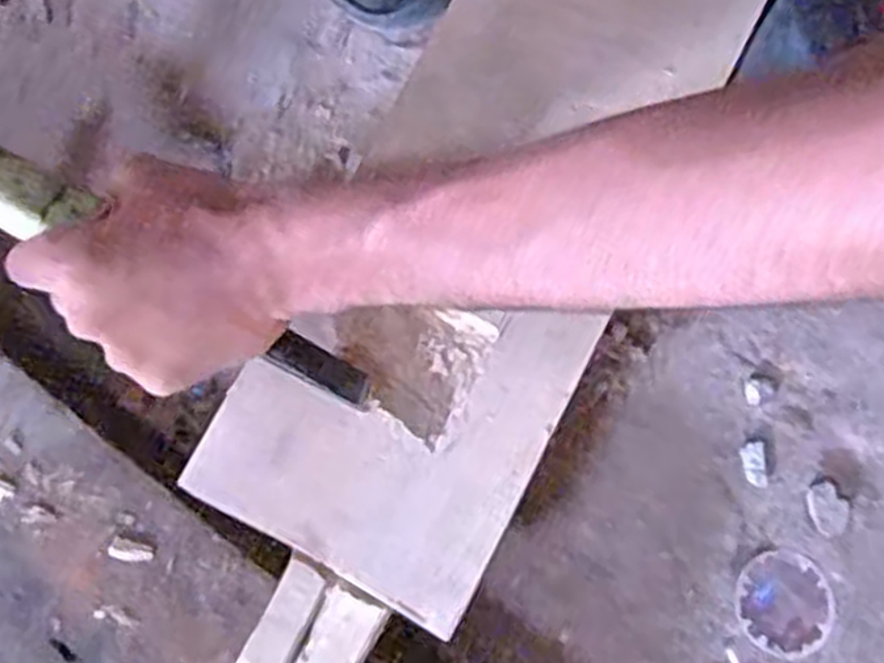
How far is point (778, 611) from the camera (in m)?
0.54
